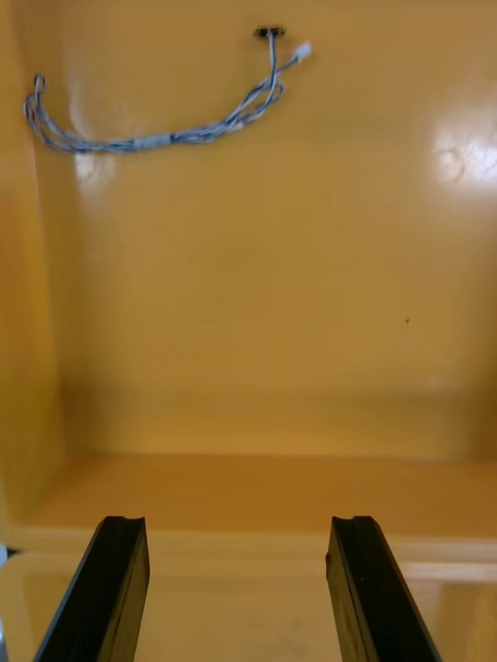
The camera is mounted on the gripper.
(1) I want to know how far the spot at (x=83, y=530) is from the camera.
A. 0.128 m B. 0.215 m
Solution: B.
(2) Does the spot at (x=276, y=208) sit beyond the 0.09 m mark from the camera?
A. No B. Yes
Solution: B.
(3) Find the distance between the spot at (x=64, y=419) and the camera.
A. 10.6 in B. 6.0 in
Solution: A.
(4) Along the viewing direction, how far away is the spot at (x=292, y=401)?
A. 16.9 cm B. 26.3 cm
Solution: B.
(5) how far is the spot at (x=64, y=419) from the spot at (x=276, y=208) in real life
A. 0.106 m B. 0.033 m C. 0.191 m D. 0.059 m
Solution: C.
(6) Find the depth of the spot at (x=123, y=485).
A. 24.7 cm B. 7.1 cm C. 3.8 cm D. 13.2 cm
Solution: A.
